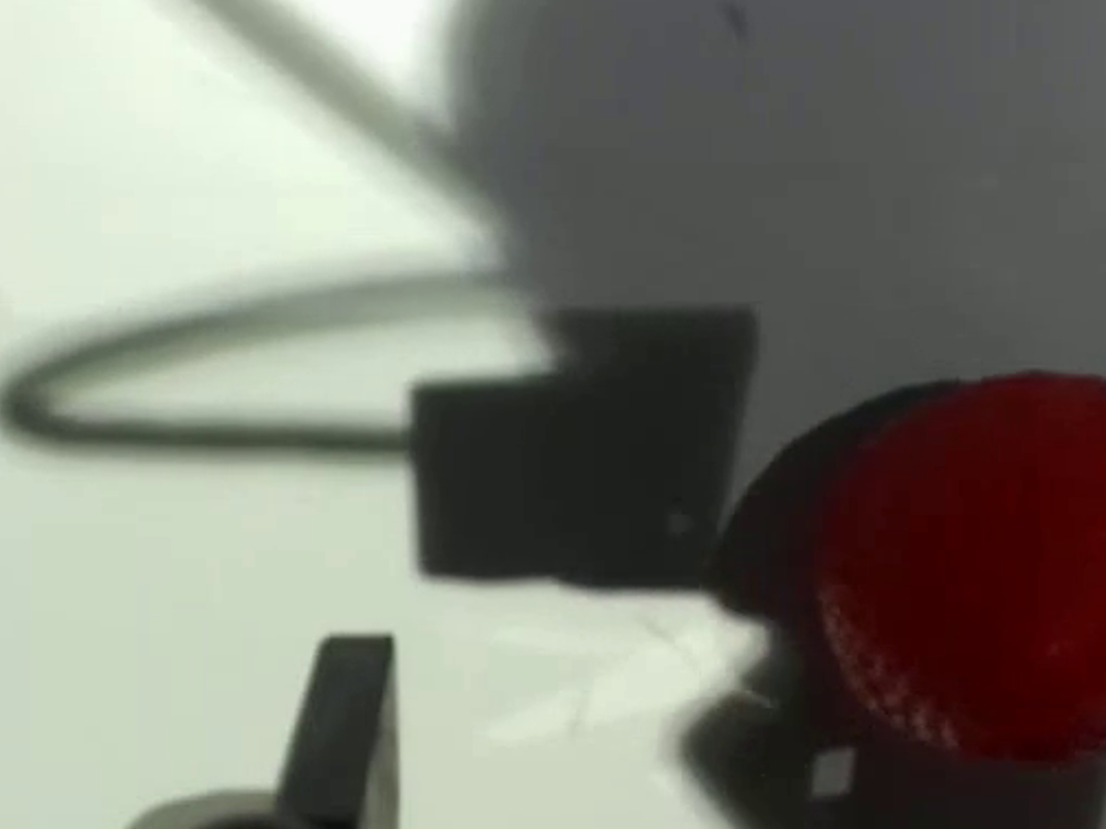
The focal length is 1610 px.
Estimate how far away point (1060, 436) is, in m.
0.171
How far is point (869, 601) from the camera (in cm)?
18.2
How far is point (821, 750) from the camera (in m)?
0.226
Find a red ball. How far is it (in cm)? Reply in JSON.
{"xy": [1016, 531], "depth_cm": 16.9}
